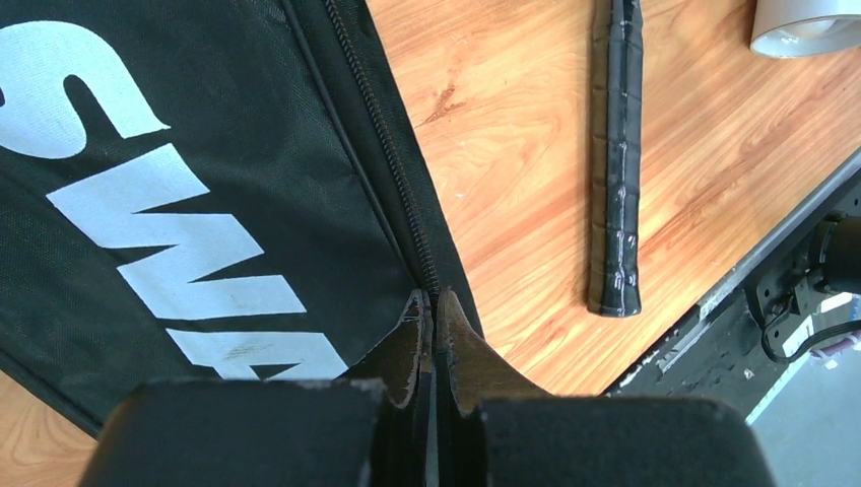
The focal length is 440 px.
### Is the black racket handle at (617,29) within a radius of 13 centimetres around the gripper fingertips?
No.

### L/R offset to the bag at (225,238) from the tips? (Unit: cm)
From here, 8.1 centimetres left.

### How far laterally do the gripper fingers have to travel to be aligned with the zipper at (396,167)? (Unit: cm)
Roughly 1.7 centimetres left.

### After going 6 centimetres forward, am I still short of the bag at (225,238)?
No.

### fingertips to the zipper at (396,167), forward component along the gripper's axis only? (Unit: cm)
6.2 centimetres.

